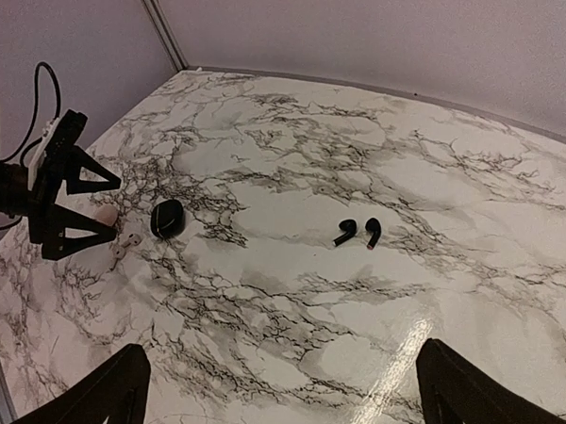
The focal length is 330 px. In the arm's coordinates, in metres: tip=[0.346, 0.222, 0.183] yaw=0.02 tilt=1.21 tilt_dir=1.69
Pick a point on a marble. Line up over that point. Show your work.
Marble: pixel (267, 326)
Going straight down, the gripper lands at: (340, 412)
Offset right in the picture ≈ -0.060 m
Offset up in the picture ≈ 0.084 m
Picture right, in the arm's axes = (cos(yaw), sin(yaw)) = (cos(0.02), sin(0.02)) = (1.000, 0.020)
Picture up, in the arm's axes = (-sin(yaw), cos(yaw)) = (-0.020, 1.000)
Move = offset right * picture right + offset up * picture up = -0.060 * (1.000, 0.020) + 0.084 * (-0.020, 1.000) = (-0.062, 0.083) m
New position = tip + move = (0.346, 0.222) + (-0.062, 0.083) = (0.284, 0.305) m
Length of the move = sqrt((-0.062)^2 + 0.083^2) = 0.104 m
Already lined up (within 0.02 m)? 0.104 >= 0.02, so no
